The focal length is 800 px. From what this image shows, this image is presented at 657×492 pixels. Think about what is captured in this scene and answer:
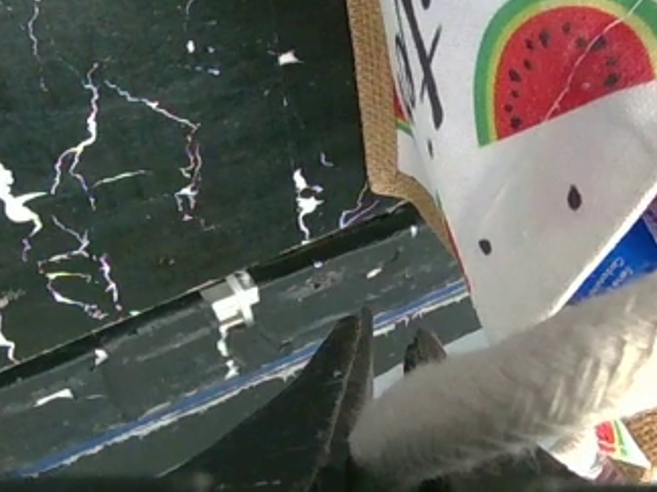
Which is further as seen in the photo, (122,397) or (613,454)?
(122,397)

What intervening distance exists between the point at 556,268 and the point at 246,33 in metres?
0.145

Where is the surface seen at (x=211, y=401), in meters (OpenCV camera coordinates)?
(-0.056, 0.075, 0.392)

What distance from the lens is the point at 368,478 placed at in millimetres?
83

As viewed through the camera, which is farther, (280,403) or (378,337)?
(378,337)

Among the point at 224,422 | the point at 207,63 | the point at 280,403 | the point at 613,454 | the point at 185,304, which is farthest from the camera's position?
the point at 224,422

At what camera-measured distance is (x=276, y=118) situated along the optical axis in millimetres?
280

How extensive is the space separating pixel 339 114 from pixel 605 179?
172 mm

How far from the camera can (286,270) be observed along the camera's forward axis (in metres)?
0.354

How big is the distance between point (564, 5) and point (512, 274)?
51mm

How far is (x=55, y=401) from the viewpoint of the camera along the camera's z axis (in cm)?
34.6

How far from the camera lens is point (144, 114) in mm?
254

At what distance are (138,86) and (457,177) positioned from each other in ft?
0.400

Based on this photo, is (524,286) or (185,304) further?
(185,304)

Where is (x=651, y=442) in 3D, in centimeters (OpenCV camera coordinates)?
(9.7, 5.9, 23.2)

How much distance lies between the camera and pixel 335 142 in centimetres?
30.2

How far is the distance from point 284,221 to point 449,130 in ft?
0.538

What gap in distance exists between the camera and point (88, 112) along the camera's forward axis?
24.5cm

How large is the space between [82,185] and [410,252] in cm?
17.2

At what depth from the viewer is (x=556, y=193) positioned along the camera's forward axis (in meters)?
0.139

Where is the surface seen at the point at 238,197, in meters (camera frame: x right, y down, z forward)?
(-0.033, -0.018, 0.300)

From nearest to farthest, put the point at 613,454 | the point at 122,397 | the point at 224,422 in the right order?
the point at 613,454, the point at 122,397, the point at 224,422

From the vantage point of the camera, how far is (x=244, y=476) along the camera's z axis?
0.247ft
